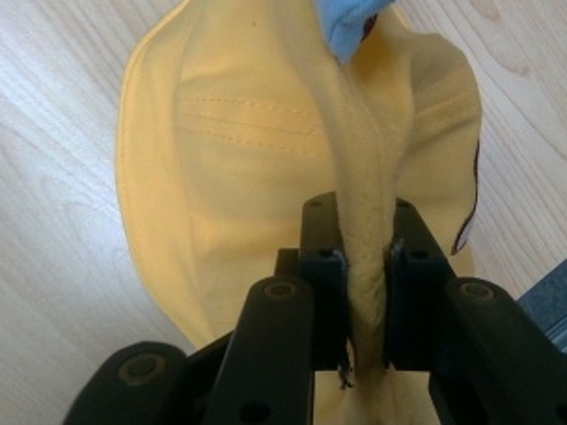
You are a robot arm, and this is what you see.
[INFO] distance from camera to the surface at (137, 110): 19.0 centimetres
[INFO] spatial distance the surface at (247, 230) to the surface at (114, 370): 10.1 centimetres
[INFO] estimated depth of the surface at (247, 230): 15.8 centimetres
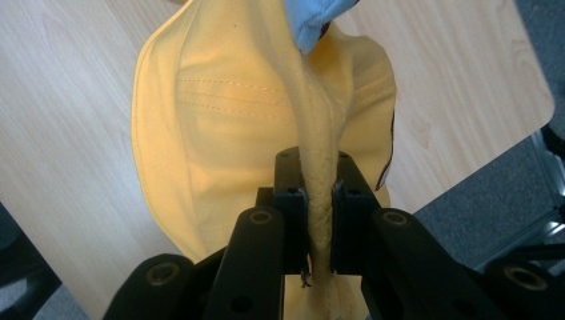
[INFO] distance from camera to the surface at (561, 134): 112.9 centimetres
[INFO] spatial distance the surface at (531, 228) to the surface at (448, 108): 112.8 centimetres
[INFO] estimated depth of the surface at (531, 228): 111.4 centimetres
